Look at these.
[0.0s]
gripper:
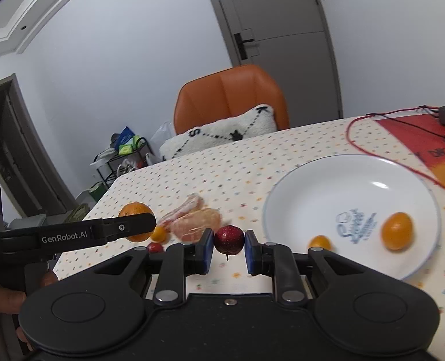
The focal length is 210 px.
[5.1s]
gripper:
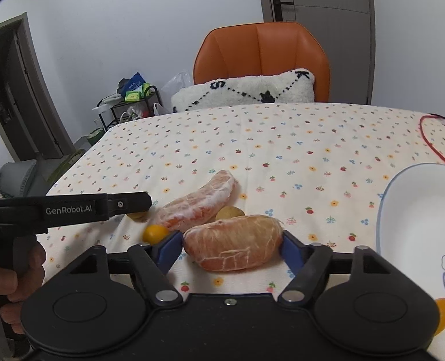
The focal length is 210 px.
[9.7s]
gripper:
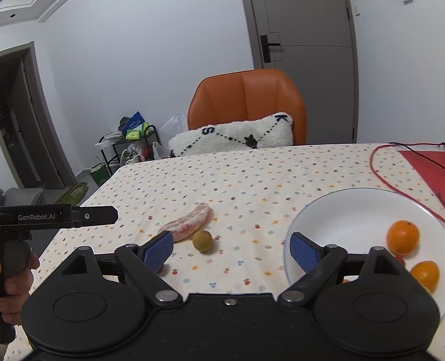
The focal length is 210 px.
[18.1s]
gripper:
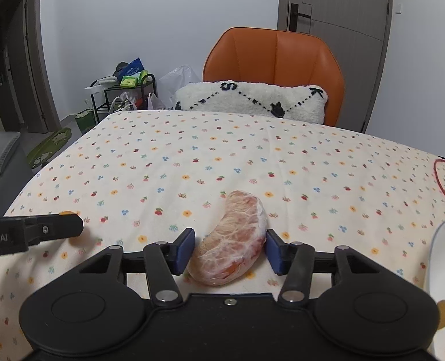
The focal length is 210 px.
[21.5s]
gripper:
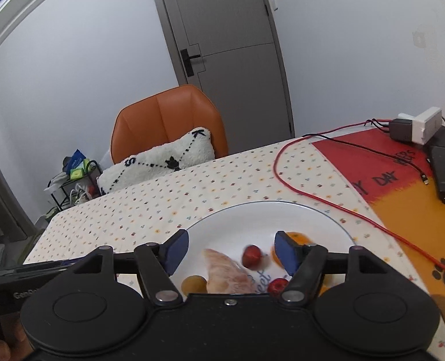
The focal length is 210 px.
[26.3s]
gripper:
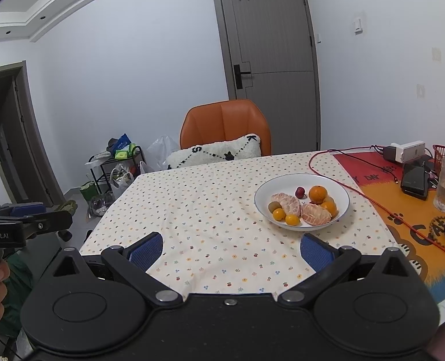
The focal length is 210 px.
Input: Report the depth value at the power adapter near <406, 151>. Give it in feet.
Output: That's 1.6 ft.
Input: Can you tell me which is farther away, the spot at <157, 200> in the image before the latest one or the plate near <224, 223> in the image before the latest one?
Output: My answer is the spot at <157, 200> in the image before the latest one.
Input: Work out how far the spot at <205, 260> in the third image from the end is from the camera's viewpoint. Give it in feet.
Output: 0.4 ft.
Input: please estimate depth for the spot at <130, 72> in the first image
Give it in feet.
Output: Roughly 5.5 ft from the viewpoint.
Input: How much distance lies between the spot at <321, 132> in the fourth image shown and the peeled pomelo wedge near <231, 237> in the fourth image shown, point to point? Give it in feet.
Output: Best guess: 0.9 ft.
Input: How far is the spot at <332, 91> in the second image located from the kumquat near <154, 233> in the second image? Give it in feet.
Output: Approximately 6.0 ft.
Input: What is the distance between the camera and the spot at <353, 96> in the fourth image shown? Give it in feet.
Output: 4.6 ft or so.
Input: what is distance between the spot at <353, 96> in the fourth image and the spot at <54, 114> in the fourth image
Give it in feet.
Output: About 10.3 ft apart.
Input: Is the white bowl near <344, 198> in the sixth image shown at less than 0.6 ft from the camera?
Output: No
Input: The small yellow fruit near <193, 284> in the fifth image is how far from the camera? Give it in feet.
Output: Looks like 0.7 ft.
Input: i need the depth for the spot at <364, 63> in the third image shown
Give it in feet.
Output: Depth: 3.9 ft.
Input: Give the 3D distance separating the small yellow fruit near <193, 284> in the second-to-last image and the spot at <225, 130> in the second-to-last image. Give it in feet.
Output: It comes to 5.7 ft.
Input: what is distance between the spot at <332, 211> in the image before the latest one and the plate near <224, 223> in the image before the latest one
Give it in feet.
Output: Somewhere around 0.5 ft.
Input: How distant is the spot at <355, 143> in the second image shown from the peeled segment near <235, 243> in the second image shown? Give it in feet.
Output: 0.7 ft
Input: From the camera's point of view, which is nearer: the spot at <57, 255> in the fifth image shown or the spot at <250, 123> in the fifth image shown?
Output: The spot at <57, 255> in the fifth image shown is nearer the lens.
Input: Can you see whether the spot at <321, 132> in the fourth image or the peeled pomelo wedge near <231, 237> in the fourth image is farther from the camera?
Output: The spot at <321, 132> in the fourth image is more distant.
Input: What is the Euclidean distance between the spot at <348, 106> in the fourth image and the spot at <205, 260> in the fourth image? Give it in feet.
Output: Looks like 6.0 ft.
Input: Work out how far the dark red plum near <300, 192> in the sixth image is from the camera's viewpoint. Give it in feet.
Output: The depth is 1.6 ft.
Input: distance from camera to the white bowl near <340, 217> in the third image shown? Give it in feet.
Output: Maybe 0.8 ft.
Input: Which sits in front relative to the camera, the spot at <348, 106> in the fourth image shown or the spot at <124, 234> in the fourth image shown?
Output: That would be the spot at <124, 234> in the fourth image shown.
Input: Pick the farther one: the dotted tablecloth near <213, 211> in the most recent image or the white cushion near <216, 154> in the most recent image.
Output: I think the white cushion.
